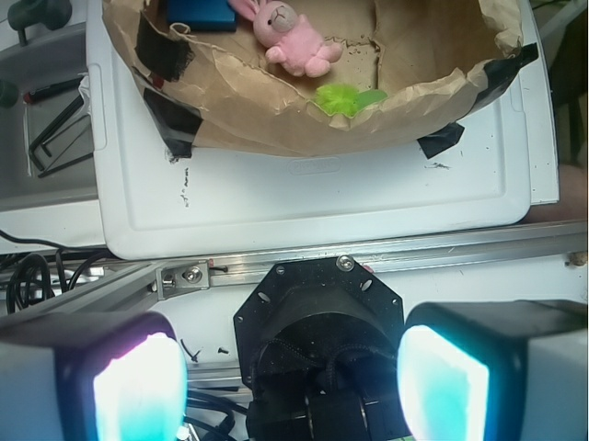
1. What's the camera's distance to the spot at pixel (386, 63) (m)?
0.274 meters
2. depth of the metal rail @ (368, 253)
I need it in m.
0.283 meters
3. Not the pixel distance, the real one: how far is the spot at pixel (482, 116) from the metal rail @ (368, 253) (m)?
0.175 meters
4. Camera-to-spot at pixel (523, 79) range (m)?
0.284 meters
